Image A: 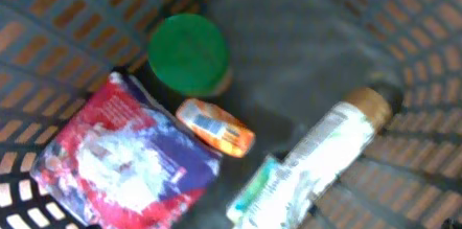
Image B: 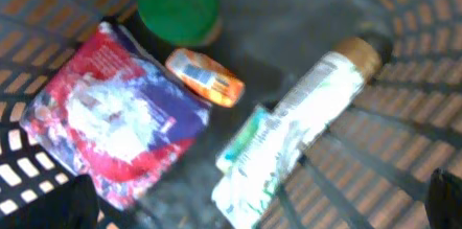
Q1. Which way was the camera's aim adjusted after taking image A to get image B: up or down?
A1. down

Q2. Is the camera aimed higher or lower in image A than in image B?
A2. higher

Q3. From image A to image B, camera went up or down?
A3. down

